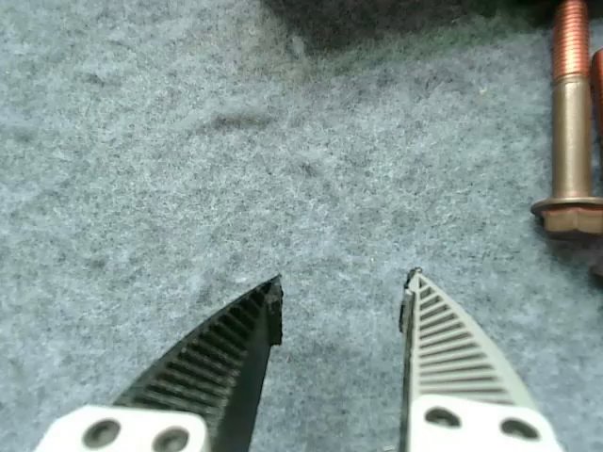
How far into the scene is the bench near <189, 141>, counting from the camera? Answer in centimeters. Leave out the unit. 15.1
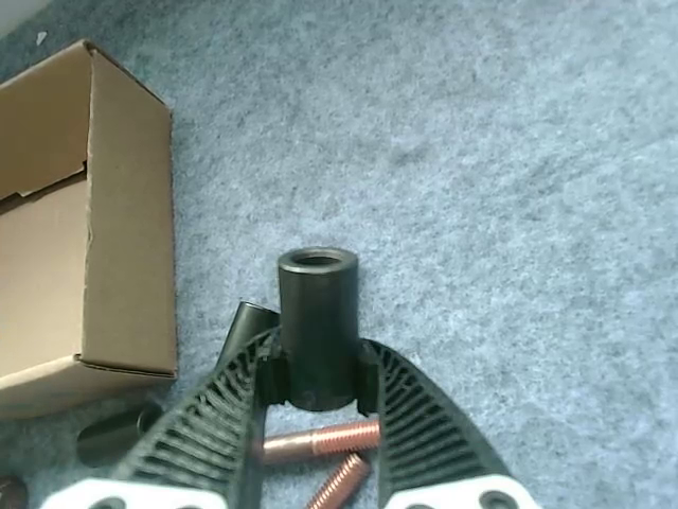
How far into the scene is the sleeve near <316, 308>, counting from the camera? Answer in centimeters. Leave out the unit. 10.9
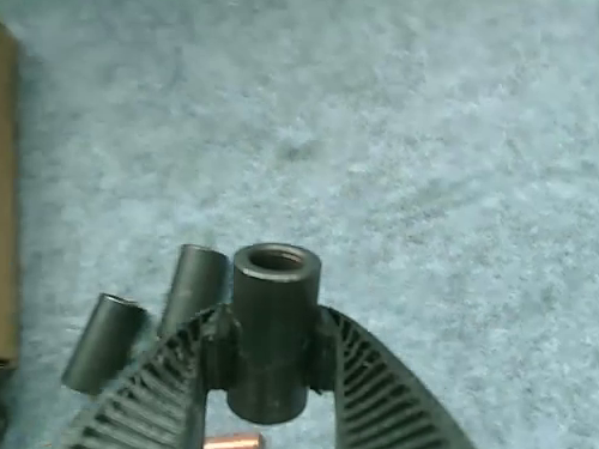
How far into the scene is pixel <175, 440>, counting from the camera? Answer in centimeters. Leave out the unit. 8.4
